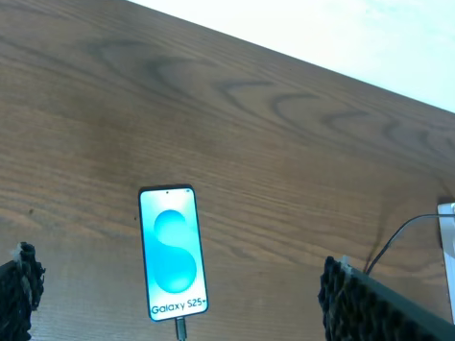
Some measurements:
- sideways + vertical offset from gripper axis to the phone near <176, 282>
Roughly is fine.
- You'd move 0.01 meters left and 0.22 meters down.
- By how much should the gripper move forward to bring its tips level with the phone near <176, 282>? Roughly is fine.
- 0.21 meters more.
